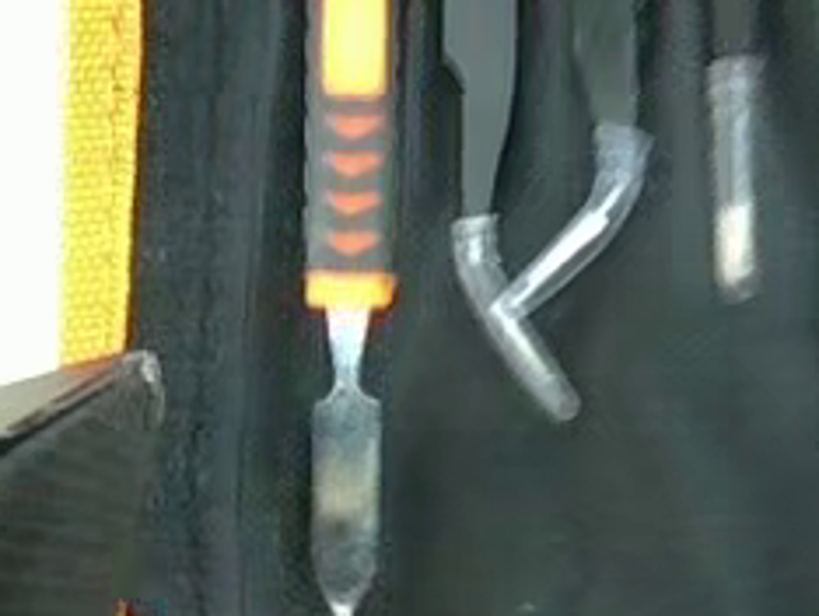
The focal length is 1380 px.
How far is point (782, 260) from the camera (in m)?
0.152
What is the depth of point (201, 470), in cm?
15.7
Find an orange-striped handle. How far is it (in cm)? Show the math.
Pixel: (351, 1)
Endpoints: (306, 138), (393, 138)
Apparent size = 393 - 306 = 87 px
Real size: about 1.0 cm
Distance from the camera = focal length * real size / apparent size = 1380 * 1.0 / 87 = 15.9 cm
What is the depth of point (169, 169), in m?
0.164
